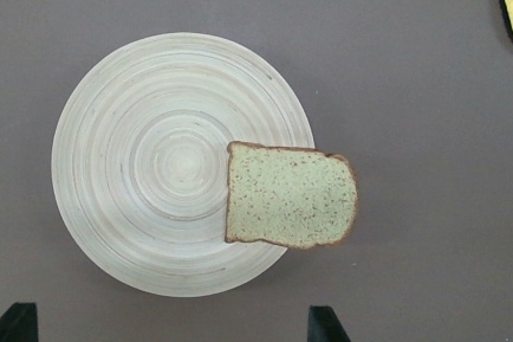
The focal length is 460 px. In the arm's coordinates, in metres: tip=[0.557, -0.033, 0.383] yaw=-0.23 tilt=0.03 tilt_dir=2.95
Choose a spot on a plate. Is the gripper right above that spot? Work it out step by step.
Plate: pixel (148, 123)
Going straight down, the gripper lands at: (204, 165)
Error right in the picture ≈ -0.064 m
Error up in the picture ≈ 0.051 m
Picture right, in the arm's axes = (cos(yaw), sin(yaw)) = (cos(-0.23), sin(-0.23)) = (0.974, -0.228)
Picture up, in the arm's axes = (-sin(yaw), cos(yaw)) = (0.228, 0.974)
Move = error right × picture right + error up × picture up = -0.064 × (0.974, -0.228) + 0.051 × (0.228, 0.974) = (-0.051, 0.064) m
Goal = tip + move = (0.557, -0.033) + (-0.051, 0.064) = (0.506, 0.031) m
Length of the move = √((-0.051)² + 0.064²) = 0.082 m
Lined up (within 0.02 m)? 0.082 ≥ 0.02, so no
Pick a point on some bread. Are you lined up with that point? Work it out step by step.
Bread: pixel (292, 195)
Going straight down, the gripper lands at: (204, 165)
Error right in the picture ≈ 0.097 m
Error up in the picture ≈ -0.029 m
Picture right, in the arm's axes = (cos(yaw), sin(yaw)) = (cos(-0.23), sin(-0.23)) = (0.974, -0.228)
Picture up, in the arm's axes = (-sin(yaw), cos(yaw)) = (0.228, 0.974)
Move = error right × picture right + error up × picture up = 0.097 × (0.974, -0.228) + (-0.029) × (0.228, 0.974) = (0.088, -0.050) m
Goal = tip + move = (0.557, -0.033) + (0.088, -0.050) = (0.645, -0.083) m
Length of the move = √(0.088² + (-0.050)²) = 0.101 m
Lined up (within 0.02 m)? 0.101 ≥ 0.02, so no
